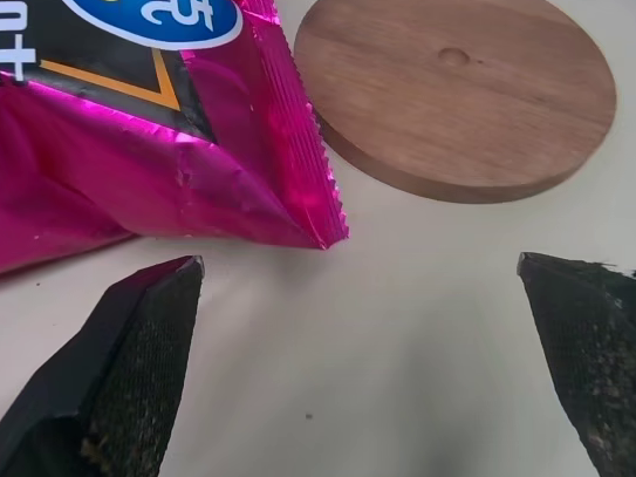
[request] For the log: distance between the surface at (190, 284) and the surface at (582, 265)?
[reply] They're about 7.5 cm apart.
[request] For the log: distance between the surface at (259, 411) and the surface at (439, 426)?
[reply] They're about 5.3 cm apart.
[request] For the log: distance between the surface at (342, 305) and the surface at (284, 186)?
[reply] They're about 5.0 cm apart.
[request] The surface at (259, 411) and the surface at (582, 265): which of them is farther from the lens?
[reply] The surface at (259, 411).
